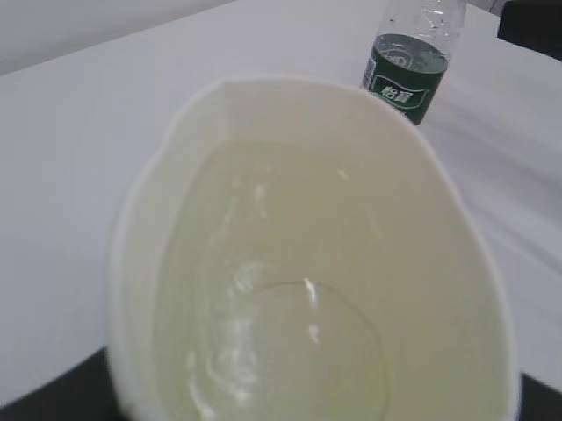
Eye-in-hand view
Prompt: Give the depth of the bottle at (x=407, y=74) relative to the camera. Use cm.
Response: About 35.4 centimetres

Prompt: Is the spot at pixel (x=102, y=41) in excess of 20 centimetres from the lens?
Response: Yes

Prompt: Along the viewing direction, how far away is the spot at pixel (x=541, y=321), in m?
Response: About 0.289 metres

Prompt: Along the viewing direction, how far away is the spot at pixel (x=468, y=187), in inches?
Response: About 14.5 inches

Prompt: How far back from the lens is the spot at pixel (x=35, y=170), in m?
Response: About 0.324 metres

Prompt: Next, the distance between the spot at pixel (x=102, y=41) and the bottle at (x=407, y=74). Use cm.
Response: About 32.4 centimetres

